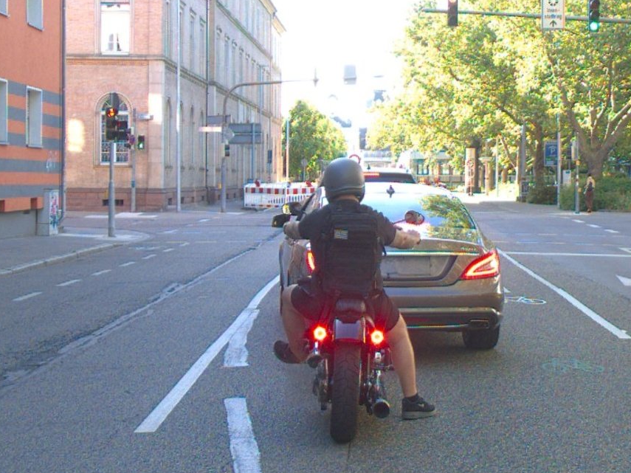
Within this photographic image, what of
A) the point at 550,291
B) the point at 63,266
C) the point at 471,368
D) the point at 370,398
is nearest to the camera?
the point at 370,398

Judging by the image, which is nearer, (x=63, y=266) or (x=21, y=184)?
(x=63, y=266)

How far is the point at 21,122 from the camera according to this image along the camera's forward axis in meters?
28.1

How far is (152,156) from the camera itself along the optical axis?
48.6 m

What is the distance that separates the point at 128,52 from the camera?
48.9 m

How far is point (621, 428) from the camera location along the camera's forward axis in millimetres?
7336

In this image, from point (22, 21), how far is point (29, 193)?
12.6ft

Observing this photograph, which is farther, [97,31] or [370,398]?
[97,31]

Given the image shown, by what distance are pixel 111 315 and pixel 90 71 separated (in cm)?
3619

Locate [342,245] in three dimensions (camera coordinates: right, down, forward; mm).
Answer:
(159, 49, 7045)

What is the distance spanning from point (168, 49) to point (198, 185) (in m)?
8.86

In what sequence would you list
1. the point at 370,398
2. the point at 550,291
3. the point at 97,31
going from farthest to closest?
the point at 97,31, the point at 550,291, the point at 370,398

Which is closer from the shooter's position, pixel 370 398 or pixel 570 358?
pixel 370 398

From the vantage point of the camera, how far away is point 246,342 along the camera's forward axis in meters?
11.1

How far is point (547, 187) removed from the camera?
232 feet

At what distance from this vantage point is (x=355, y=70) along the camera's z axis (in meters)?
51.7

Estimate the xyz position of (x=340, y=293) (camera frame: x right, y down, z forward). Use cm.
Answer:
(15, 32, 711)

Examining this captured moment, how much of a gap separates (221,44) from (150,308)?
1974 inches

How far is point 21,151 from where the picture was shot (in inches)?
1109

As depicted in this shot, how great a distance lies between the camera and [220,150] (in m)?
63.7

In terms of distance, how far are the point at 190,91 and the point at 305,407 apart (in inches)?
1939

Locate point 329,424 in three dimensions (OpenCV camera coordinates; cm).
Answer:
(8, 102, 686)

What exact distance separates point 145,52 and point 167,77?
155 centimetres
